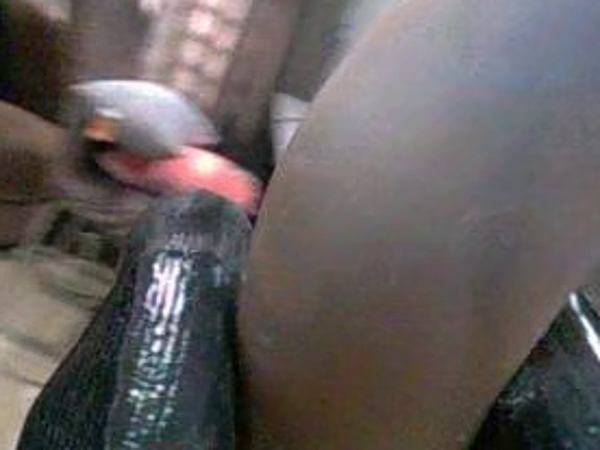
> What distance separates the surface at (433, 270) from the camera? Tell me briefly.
I'd estimate 6.1 centimetres.
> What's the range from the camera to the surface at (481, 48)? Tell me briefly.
5.7 centimetres from the camera.
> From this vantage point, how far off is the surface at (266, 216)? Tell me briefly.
Estimated at 6.2 centimetres.
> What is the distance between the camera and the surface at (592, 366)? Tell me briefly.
Somewhere near 5.8 centimetres.
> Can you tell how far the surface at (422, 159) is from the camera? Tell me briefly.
Its depth is about 5.8 centimetres.
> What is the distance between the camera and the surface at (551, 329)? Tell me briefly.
Depth: 6.4 centimetres.
